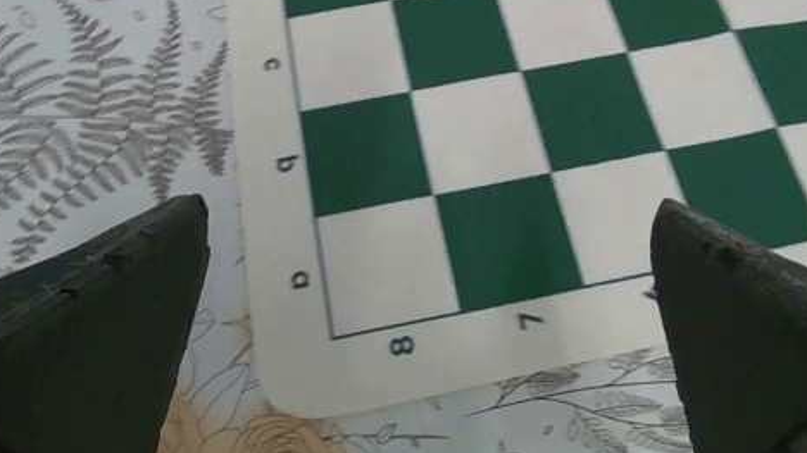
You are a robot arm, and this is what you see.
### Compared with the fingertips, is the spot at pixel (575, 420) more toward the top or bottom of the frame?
The spot at pixel (575, 420) is closer to the bottom edge than the fingertips.

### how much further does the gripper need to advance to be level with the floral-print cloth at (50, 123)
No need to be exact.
The floral-print cloth at (50, 123) lies ahead of the gripper tips, along the gripper axis, by 7 cm.

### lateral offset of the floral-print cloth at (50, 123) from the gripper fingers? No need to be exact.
Lining my fingers up with the floral-print cloth at (50, 123) takes a sideways move of 12 cm left.

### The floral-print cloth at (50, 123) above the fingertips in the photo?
Yes.

